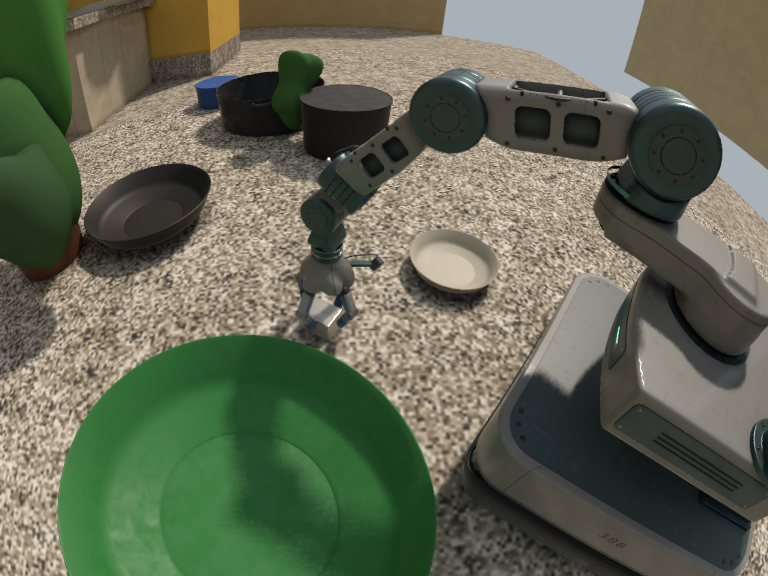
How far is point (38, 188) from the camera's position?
566mm

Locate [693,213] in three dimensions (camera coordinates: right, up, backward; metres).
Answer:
(1.640, 0.395, -1.555)

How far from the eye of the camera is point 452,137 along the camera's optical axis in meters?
0.421

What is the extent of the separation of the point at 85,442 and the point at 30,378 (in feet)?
1.270

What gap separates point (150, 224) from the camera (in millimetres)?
1057

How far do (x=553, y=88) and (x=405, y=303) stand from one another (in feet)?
2.050

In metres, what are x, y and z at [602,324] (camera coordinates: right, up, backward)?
(0.379, -0.063, -0.594)

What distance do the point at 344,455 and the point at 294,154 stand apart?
1.189m

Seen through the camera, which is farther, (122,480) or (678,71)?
(678,71)

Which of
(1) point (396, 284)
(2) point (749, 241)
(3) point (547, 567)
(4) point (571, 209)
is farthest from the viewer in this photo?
(2) point (749, 241)

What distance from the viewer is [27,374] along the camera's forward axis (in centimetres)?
64.2

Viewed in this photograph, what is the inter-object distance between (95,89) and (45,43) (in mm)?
1334

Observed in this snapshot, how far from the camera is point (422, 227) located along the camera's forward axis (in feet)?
3.795

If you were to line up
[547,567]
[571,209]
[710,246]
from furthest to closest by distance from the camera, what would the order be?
1. [571,209]
2. [547,567]
3. [710,246]

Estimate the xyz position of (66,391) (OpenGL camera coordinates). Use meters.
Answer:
(-0.718, -0.234, -0.641)

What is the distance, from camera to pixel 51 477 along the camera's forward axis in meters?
0.502

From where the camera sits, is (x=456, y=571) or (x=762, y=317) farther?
(x=456, y=571)

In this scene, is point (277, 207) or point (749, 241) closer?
point (277, 207)

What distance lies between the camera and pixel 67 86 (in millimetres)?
736

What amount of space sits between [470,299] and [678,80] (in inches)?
273.02

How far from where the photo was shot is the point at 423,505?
1.634 ft

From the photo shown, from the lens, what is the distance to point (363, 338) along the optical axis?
0.846 m

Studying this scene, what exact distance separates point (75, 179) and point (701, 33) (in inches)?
301.23
